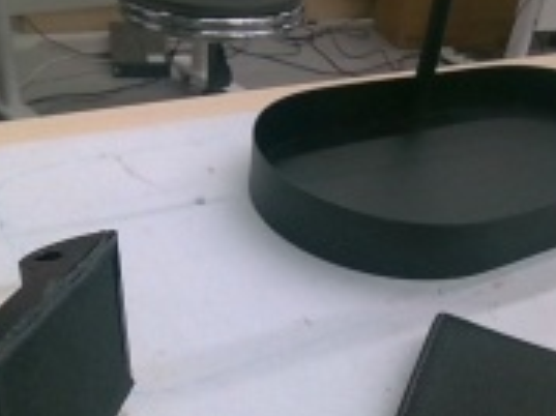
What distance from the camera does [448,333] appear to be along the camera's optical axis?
0.249 meters

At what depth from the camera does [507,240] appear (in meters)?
0.308

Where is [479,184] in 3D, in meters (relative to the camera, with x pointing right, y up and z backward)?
(0.117, 0.013, -0.387)

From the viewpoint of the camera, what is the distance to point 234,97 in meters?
0.469

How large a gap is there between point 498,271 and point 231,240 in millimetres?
127

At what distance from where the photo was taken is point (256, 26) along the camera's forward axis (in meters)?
1.141

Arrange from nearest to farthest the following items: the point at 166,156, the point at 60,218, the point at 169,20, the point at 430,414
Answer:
the point at 430,414
the point at 60,218
the point at 166,156
the point at 169,20

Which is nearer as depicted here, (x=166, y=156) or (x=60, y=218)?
(x=60, y=218)

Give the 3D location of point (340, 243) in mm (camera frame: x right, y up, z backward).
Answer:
(28, -16, -302)

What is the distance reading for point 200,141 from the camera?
405mm

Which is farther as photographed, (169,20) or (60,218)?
(169,20)

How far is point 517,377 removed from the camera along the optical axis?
231 millimetres

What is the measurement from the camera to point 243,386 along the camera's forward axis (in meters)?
0.240

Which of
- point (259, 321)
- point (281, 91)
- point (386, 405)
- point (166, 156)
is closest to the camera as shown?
point (386, 405)

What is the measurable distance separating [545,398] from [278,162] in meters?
0.207

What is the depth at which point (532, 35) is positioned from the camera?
89.79 inches

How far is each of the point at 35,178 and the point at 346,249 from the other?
0.547 feet

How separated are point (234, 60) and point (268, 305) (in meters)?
2.302

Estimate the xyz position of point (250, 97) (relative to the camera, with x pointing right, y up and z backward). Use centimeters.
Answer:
(-1.8, 7.5, -47.3)

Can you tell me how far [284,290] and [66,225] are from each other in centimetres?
10.9

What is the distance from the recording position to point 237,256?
12.17 inches

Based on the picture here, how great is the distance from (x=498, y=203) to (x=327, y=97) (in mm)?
118

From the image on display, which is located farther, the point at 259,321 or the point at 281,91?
the point at 281,91
